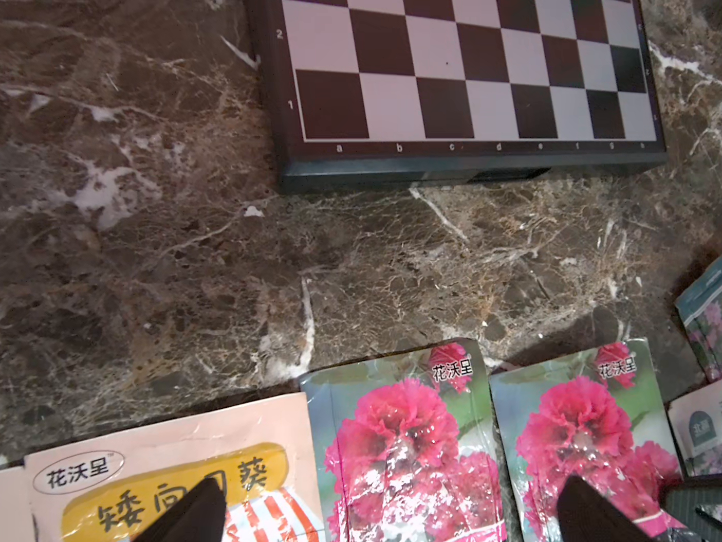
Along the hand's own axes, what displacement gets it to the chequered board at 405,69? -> 0.9cm to the right, then 10.7cm up, then 15.1cm forward
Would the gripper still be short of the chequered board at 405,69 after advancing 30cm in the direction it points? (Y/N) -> N
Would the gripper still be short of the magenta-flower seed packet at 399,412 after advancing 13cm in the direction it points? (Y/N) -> N
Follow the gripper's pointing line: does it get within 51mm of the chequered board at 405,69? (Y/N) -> N
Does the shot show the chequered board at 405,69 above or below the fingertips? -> above
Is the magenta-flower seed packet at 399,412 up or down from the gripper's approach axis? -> down
